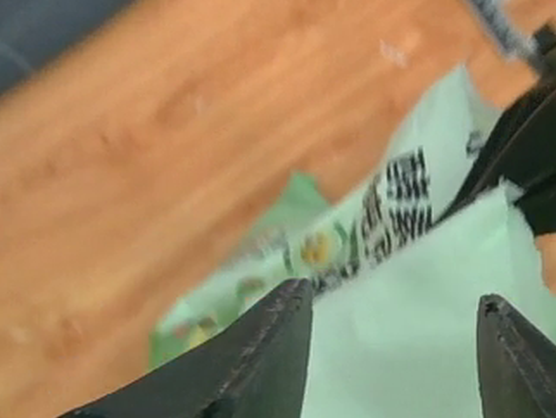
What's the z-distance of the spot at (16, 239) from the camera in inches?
18.6 inches

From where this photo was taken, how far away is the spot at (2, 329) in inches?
17.8 inches

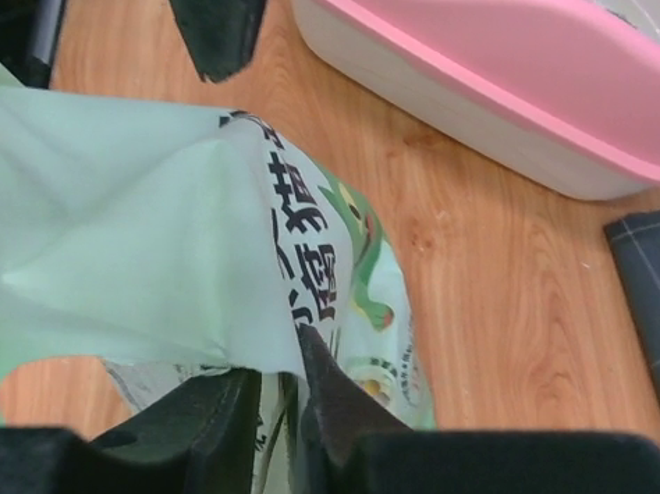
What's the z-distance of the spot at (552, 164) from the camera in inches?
16.1 inches

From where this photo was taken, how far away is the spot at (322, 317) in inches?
6.7 inches

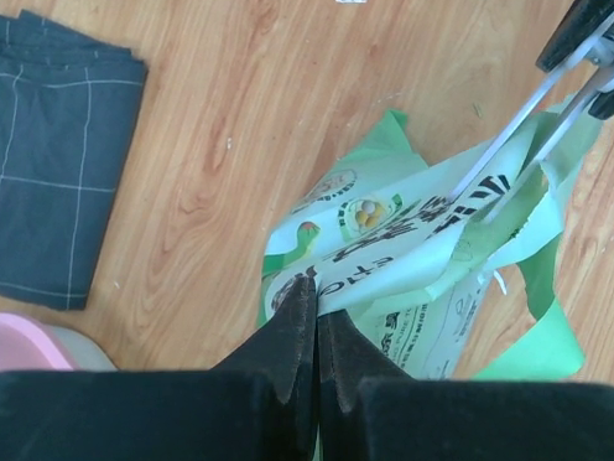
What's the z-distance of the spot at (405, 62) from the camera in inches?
15.1 inches

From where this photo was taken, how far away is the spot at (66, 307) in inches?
17.3 inches

